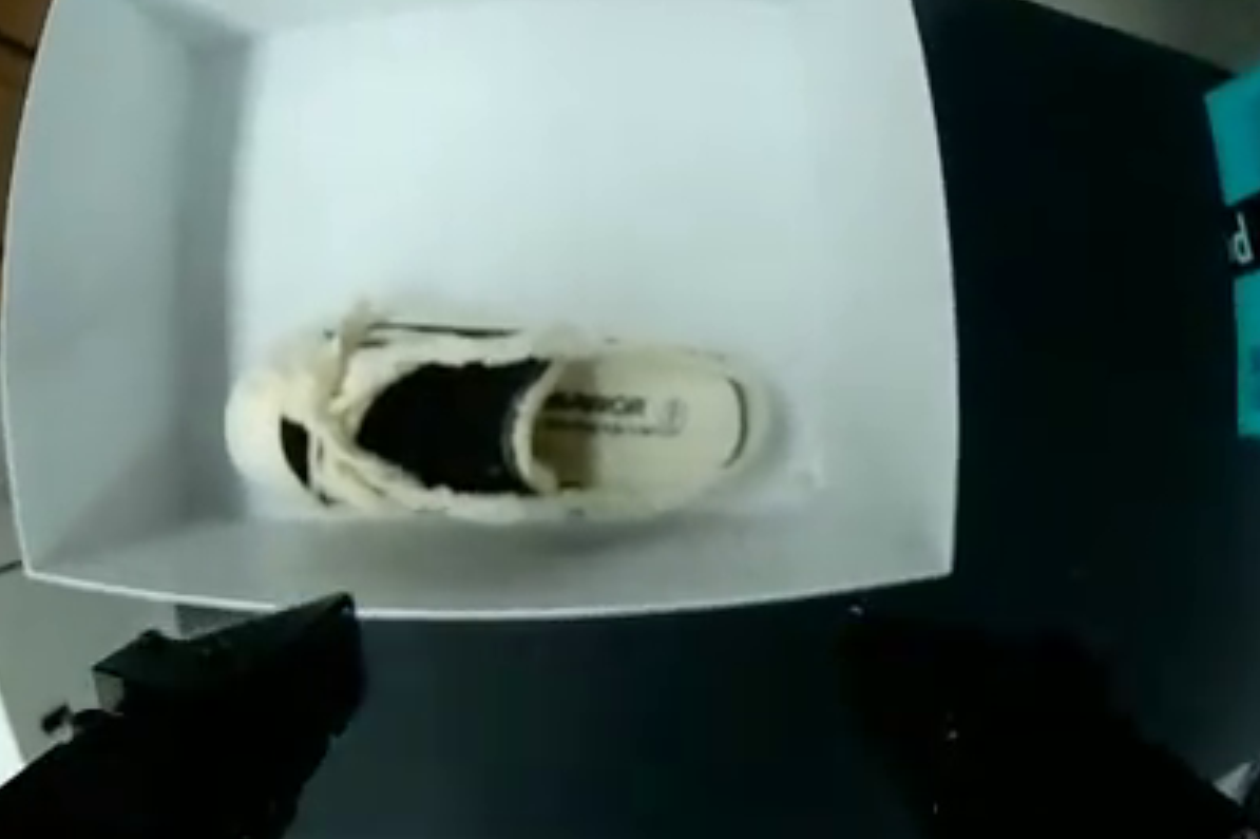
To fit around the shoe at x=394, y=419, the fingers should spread 72 millimeters.
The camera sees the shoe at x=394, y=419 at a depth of 283 millimeters.
